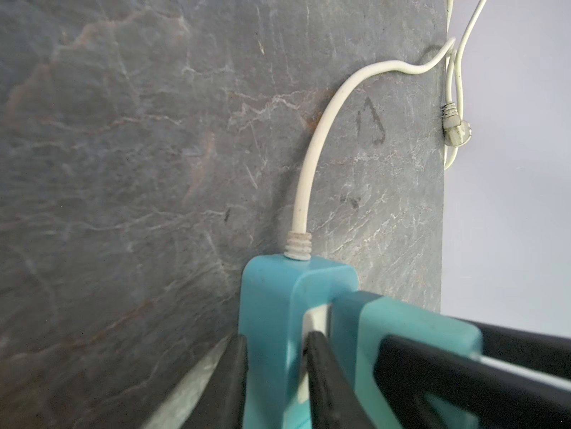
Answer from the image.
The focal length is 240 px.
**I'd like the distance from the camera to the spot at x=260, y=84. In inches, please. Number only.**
4.4

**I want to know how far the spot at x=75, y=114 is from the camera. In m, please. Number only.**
0.064

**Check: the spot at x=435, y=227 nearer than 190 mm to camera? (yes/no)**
No.

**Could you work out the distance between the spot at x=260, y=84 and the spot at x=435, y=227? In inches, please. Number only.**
12.8

